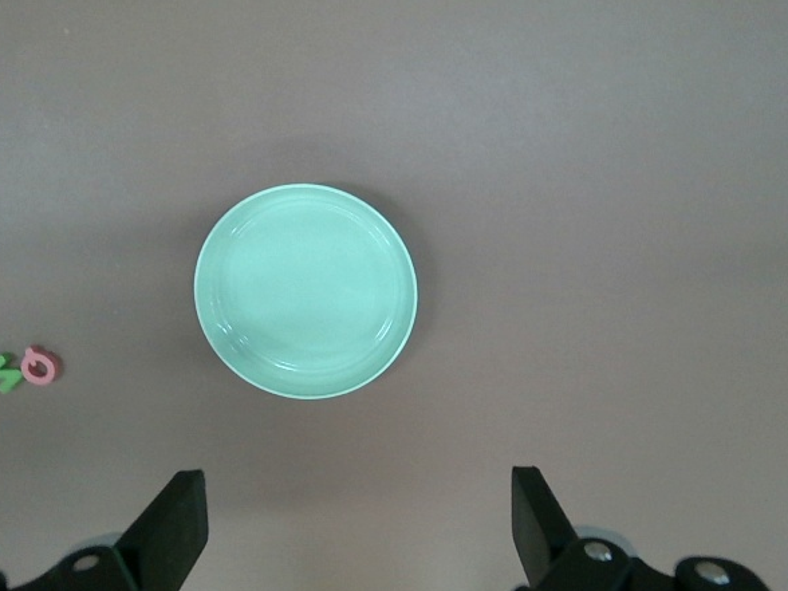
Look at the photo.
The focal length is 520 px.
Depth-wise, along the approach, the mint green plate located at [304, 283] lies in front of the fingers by 32.2 centimeters.
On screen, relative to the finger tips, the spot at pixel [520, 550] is lower.
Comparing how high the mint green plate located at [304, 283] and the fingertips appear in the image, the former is higher.
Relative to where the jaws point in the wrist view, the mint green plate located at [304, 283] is 2.8 centimeters up.
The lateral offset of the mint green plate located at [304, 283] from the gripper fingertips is 6.8 centimeters left.
